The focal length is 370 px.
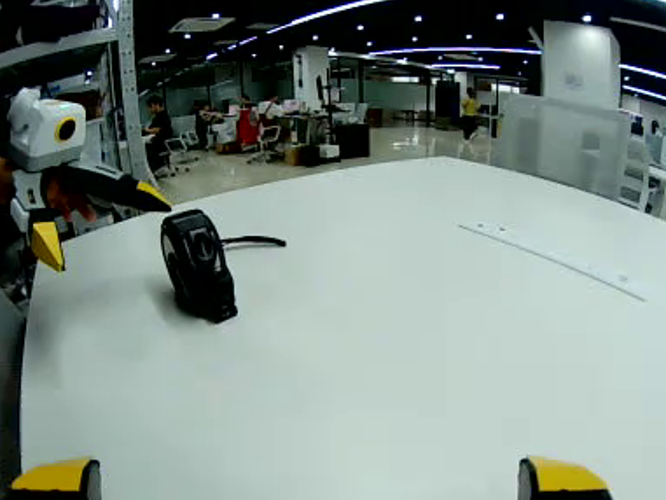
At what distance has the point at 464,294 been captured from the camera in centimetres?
35.2

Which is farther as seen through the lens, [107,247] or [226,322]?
[107,247]

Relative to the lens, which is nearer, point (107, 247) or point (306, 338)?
point (306, 338)

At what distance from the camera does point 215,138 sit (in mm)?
5562

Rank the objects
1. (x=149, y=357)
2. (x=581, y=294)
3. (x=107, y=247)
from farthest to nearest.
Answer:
(x=107, y=247), (x=581, y=294), (x=149, y=357)

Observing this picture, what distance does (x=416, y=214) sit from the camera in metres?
0.589

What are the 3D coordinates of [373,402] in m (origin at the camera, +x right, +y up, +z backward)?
(0.027, -0.099, -0.225)

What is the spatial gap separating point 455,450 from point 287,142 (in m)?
5.309

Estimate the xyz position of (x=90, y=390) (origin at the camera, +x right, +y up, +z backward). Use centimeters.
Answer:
(-18.6, -10.3, -22.3)

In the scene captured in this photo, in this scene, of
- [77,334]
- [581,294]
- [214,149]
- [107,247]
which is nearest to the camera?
[77,334]

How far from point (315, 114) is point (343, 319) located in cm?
506.4

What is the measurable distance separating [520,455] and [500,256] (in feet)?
1.006

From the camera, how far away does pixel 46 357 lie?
25.3 cm

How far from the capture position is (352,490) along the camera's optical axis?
0.539 ft

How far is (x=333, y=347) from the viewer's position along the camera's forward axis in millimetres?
280

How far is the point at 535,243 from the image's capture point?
48.0 centimetres

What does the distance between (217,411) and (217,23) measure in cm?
604.9

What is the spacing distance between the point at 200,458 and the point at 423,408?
144 mm

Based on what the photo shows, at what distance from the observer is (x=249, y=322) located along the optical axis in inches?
12.31

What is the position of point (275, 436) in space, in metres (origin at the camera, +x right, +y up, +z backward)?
(-0.034, -0.111, -0.199)

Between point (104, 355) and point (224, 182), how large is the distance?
13.068 feet

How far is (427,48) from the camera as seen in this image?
5761 millimetres

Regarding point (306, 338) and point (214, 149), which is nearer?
point (306, 338)
